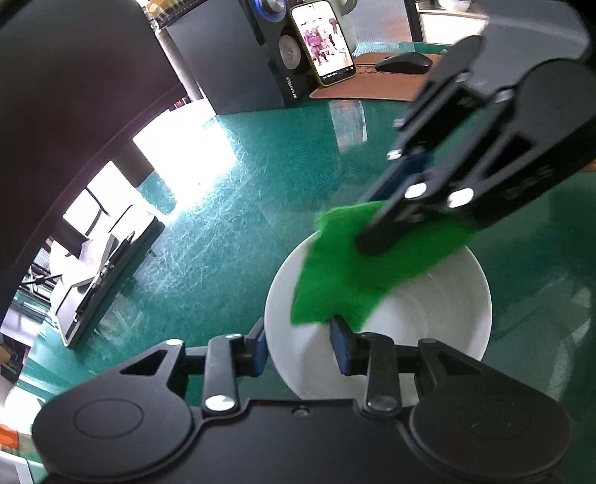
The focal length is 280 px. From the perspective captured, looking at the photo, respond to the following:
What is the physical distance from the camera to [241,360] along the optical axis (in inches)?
4.08

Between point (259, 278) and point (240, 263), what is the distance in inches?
1.14

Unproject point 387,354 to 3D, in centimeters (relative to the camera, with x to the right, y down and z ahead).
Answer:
(2.8, 3.2, 8.6)

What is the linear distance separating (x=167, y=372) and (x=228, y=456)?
40 millimetres

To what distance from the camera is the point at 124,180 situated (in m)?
0.571

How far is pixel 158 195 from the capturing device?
387mm

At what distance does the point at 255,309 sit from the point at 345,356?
125 mm

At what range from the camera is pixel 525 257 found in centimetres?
16.3

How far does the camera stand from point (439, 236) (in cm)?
13.2

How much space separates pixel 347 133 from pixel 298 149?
63 millimetres

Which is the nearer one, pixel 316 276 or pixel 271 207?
pixel 316 276

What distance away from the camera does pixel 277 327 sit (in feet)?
0.459

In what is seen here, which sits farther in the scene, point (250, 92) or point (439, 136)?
point (250, 92)

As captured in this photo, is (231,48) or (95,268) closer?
(95,268)

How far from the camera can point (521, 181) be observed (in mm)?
68

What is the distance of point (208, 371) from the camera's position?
0.077m

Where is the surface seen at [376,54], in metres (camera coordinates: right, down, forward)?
(0.161, -0.445, 0.472)

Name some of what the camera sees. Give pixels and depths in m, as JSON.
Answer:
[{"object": "green tabletop", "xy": [231, 209], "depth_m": 0.299}]
